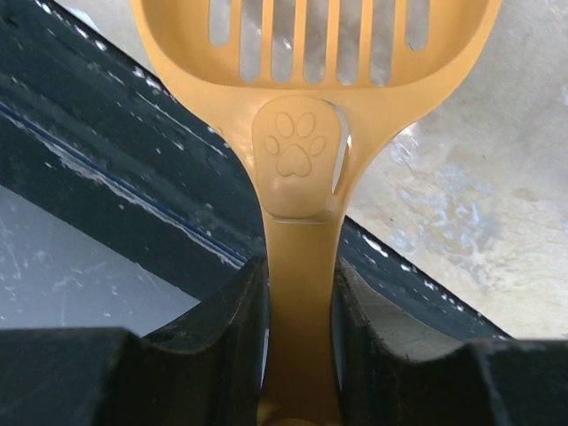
I need to know: is the spot at (254, 146) nearer the camera than the spot at (493, 325) is? Return JSON. Answer: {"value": true}
Next: depth of the spot at (478, 133) minus depth of the spot at (522, 46). Measure in cm. Return JSON. Answer: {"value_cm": 2.3}
Tell me the distance from the viewpoint to the spot at (485, 148). Measure in cm. Return JSON. Answer: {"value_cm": 16.7}
Is the spot at (318, 256) in excess of 20 cm from the lens? Return JSON. Answer: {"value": false}
does the camera sit more than 40 cm from the spot at (39, 274)
Return JSON. Answer: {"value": false}
What distance is there between the spot at (254, 146) and the spot at (493, 325)? Measure in cm. Return JSON. Answer: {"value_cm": 21.1}
Q: distance between the spot at (478, 133) and the spot at (485, 148)? Measure in cm. Return JSON. Answer: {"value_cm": 0.9}
